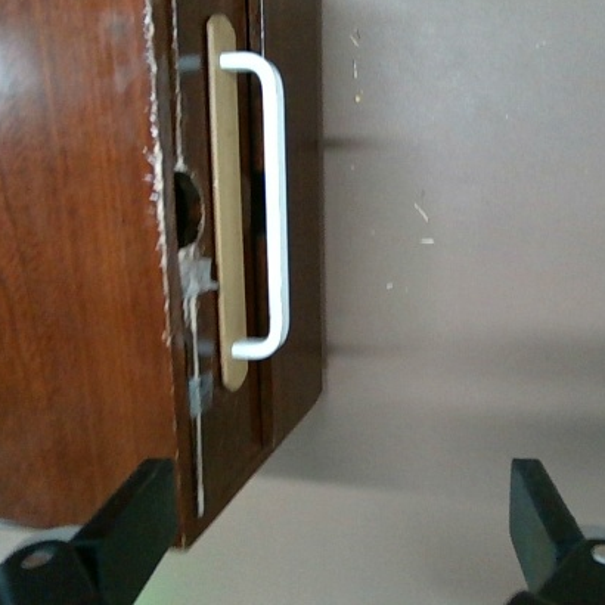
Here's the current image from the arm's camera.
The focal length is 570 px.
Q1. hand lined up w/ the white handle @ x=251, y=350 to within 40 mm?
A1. no

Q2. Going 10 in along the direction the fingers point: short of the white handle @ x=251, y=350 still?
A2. no

